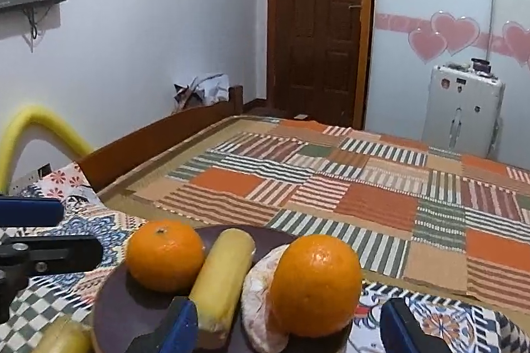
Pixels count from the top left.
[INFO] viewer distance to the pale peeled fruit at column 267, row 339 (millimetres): 216
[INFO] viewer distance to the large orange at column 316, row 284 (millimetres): 192
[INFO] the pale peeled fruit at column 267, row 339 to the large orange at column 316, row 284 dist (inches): 2.2
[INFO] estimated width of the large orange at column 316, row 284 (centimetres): 5.2
